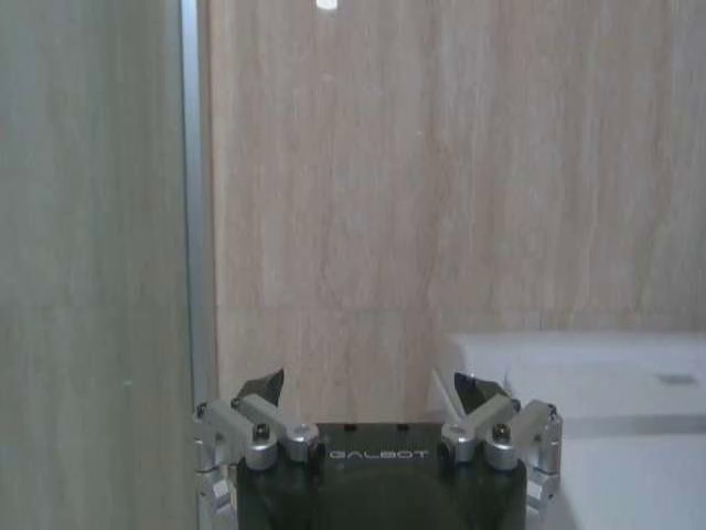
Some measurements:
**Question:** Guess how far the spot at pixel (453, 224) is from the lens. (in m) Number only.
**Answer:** 0.606

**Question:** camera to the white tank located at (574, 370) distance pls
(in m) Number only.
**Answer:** 0.402

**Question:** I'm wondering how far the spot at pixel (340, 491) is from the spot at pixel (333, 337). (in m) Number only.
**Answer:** 0.497

